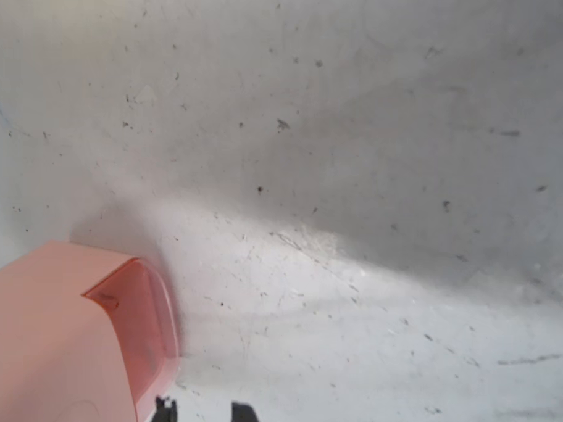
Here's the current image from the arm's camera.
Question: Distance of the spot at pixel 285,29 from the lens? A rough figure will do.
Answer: Somewhere near 10 centimeters.

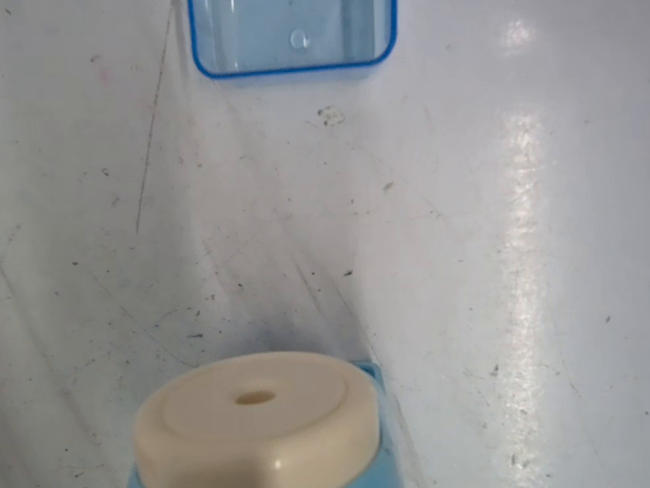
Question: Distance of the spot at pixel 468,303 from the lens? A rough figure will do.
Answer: Somewhere near 14 centimeters.

